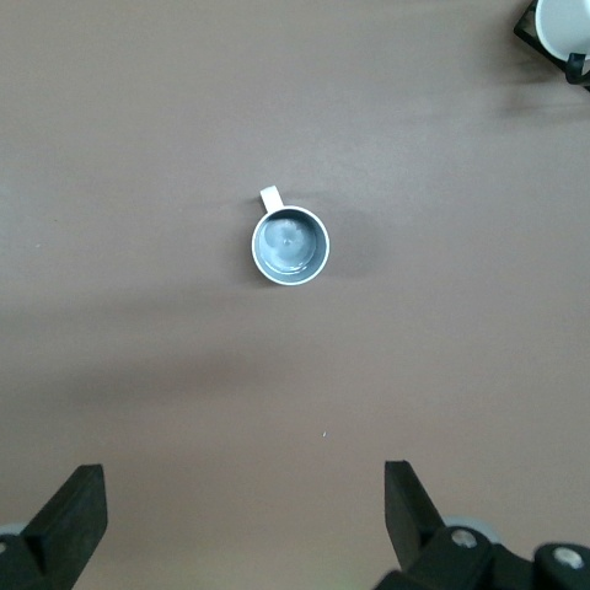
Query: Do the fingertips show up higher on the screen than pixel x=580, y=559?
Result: Yes.
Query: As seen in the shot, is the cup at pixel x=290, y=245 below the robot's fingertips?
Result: No.
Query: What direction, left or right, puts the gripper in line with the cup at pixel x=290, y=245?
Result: Hmm, right.
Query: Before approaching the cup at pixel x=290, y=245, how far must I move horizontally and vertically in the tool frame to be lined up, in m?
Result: Move the gripper 0.030 m right and 0.074 m up.
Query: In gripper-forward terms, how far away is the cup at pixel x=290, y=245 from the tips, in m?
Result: Estimated 0.438 m.
